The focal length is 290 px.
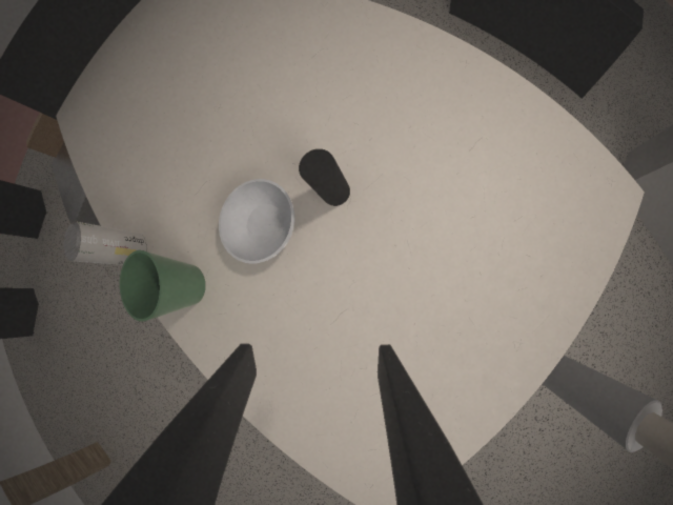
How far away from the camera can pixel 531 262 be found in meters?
0.281

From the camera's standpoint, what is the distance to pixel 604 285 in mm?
254

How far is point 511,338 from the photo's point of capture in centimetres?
27.9

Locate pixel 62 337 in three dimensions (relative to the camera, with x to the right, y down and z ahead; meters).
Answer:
(-2.329, 0.720, 1.587)

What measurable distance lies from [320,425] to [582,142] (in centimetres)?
51.1

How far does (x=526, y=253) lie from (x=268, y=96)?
39.8 centimetres

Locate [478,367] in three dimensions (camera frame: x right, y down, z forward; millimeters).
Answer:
(163, 132, 284)

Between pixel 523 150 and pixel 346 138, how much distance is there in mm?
225

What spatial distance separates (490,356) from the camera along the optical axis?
28.3cm

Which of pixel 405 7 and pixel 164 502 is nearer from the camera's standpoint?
pixel 164 502

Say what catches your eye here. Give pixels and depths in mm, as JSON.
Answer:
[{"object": "cup", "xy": [145, 285], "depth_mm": 317}, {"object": "cylinder", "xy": [324, 177], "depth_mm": 249}, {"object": "can", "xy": [100, 243], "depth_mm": 297}, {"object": "bowl", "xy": [257, 221], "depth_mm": 348}]

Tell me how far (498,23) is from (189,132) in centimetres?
155.4

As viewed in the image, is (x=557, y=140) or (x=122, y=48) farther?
(x=122, y=48)

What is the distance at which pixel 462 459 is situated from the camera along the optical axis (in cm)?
27.5

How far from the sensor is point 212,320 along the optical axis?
355mm

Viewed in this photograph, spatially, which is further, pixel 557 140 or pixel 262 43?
pixel 262 43

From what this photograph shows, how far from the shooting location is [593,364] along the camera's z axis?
0.879 meters

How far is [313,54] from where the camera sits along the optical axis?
1.178ft
